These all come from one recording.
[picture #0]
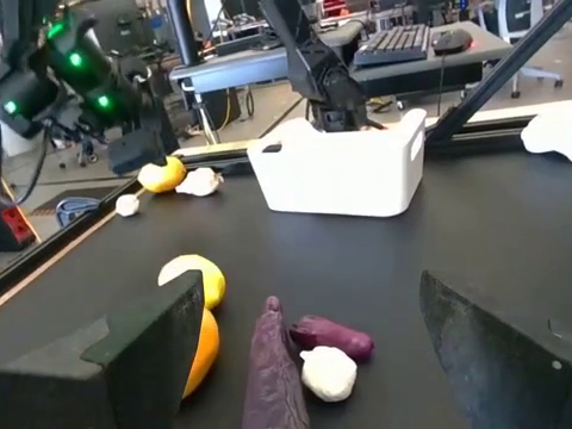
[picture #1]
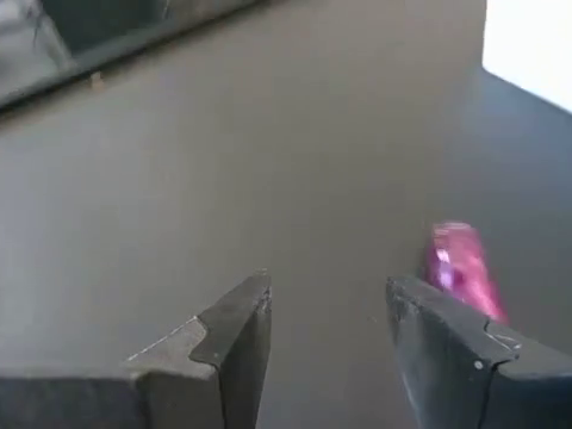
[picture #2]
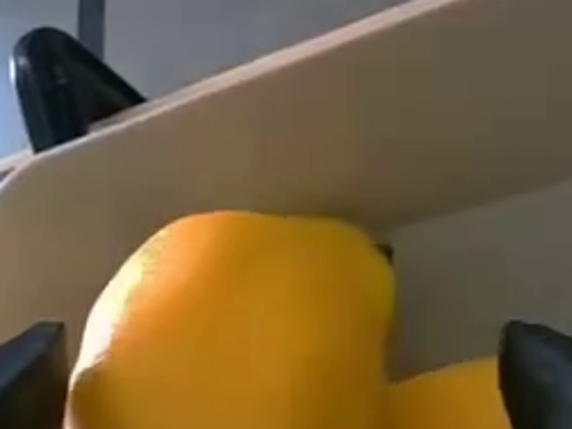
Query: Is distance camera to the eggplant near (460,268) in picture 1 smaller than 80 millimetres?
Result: no
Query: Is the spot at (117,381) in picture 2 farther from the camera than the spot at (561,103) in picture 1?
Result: no
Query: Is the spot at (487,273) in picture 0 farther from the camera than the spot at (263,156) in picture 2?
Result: yes
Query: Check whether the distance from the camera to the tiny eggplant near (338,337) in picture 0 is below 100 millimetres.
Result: no
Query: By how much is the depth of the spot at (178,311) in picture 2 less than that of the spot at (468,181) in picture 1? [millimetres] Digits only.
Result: 129
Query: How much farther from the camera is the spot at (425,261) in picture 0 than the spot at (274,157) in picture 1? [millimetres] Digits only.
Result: 62
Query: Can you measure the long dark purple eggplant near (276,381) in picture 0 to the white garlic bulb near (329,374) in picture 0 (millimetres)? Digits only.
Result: 35
